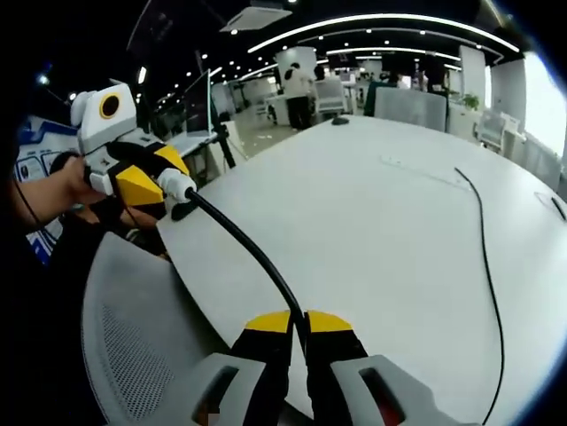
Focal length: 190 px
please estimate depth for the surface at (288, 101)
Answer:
about 3.204 meters
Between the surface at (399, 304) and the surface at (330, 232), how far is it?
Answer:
about 0.174 meters
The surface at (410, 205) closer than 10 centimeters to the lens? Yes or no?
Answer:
no
